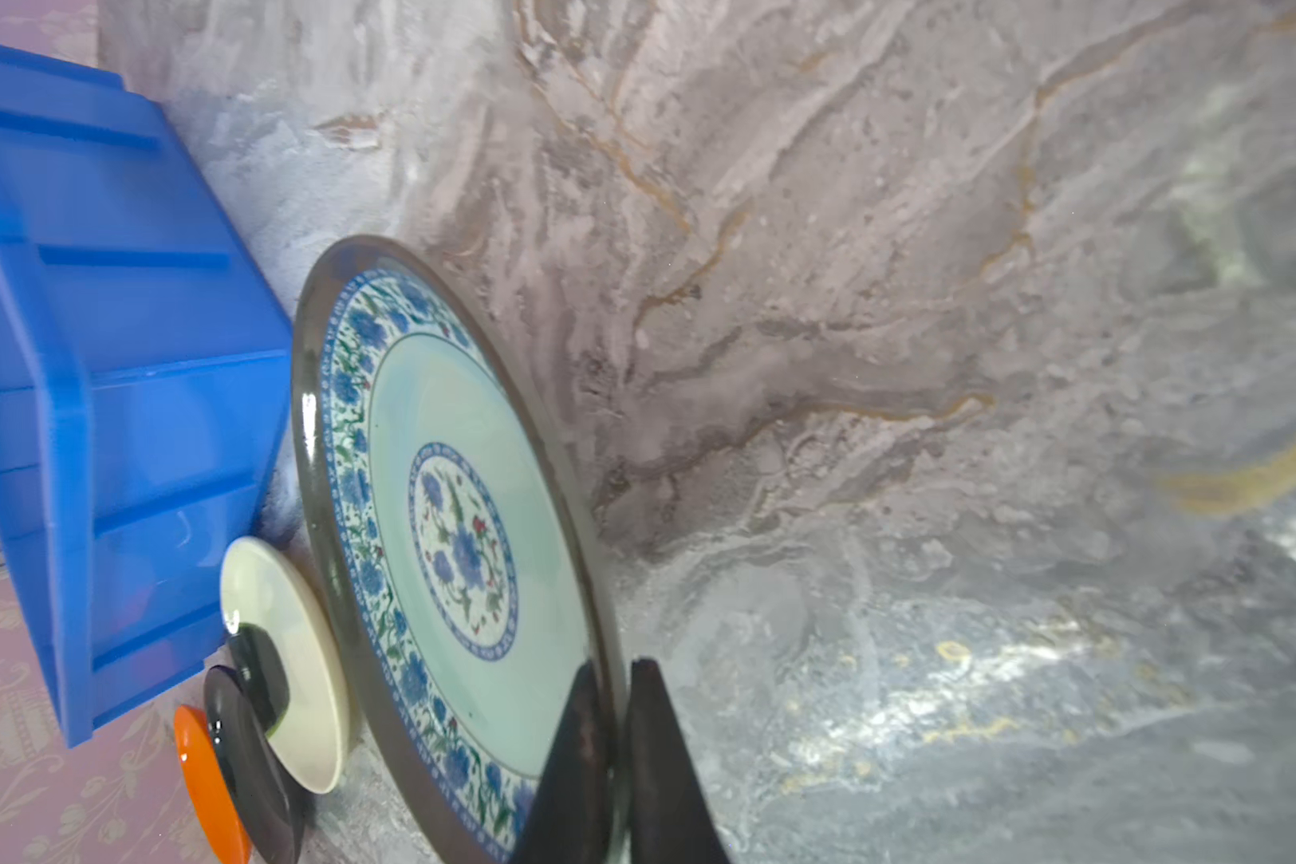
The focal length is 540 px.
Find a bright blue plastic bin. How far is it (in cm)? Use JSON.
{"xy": [116, 315], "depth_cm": 22.6}
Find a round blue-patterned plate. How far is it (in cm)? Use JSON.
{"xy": [446, 514], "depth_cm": 14.0}
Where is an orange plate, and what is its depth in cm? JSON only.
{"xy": [196, 754], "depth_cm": 51.0}
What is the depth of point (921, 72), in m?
0.108
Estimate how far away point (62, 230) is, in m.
0.235
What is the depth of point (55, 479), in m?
0.215
